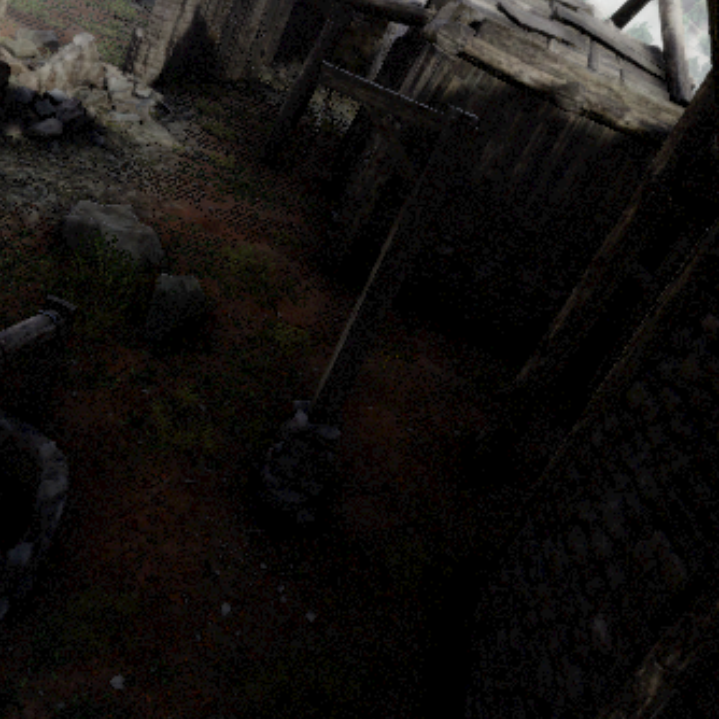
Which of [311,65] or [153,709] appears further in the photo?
[311,65]

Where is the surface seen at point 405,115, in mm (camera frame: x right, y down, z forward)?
(432, -2290, 6131)

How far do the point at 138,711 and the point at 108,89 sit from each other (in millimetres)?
14680

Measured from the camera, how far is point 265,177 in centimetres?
1671

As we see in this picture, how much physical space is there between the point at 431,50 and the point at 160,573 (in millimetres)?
9801

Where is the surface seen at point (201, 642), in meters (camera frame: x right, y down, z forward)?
(-1.39, 2.42, 6.46)

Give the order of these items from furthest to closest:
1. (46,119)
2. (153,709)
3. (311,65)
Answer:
(311,65)
(46,119)
(153,709)

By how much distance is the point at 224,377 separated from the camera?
9.53 m

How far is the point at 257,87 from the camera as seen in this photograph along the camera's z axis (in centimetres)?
2632

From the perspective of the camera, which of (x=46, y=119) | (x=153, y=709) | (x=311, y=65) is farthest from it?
(x=311, y=65)

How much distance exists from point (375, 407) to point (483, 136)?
233 inches

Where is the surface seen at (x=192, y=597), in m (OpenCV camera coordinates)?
(-1.56, 2.16, 6.81)

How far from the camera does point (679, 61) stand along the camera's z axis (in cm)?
1314

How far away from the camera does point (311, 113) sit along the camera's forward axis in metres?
25.5

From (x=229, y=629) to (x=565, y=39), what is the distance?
38.0 feet

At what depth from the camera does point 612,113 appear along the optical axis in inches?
492

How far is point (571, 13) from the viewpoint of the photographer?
12.8 m

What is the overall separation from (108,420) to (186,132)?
10981 mm

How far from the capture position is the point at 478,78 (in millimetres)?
12351

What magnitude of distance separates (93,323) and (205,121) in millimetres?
11128

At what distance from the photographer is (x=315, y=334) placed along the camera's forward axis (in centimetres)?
1159

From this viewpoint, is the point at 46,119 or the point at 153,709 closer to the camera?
the point at 153,709

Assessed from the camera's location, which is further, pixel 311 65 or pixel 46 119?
pixel 311 65
